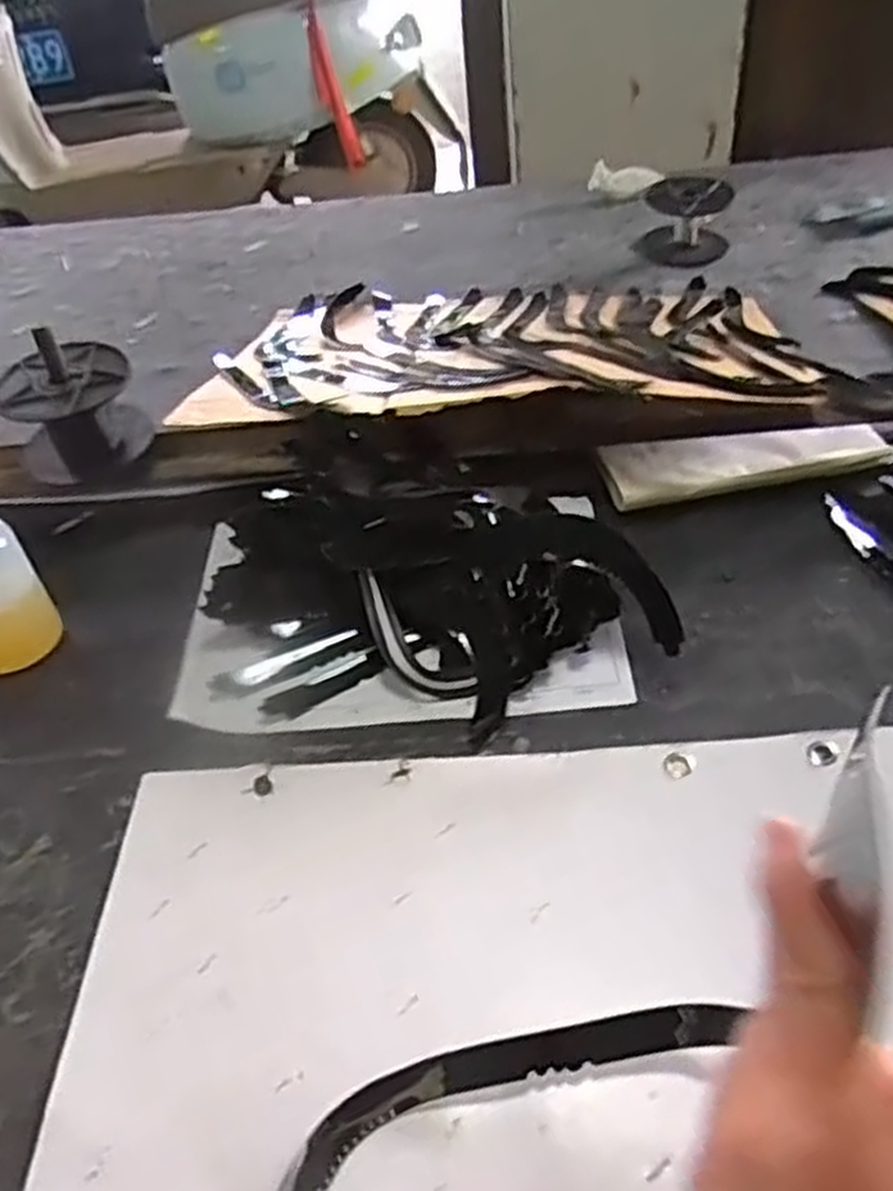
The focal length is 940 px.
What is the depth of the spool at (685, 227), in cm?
103.0
